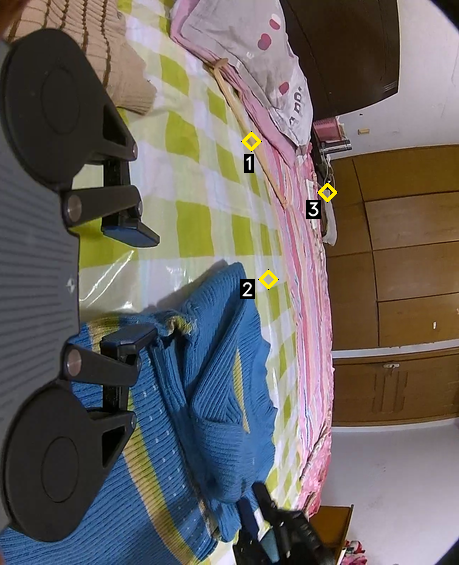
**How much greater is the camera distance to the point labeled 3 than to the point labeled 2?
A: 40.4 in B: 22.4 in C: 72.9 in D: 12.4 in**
A

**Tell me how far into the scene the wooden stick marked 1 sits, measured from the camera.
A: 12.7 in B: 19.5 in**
B

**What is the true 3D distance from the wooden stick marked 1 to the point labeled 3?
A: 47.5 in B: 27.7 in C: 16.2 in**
A

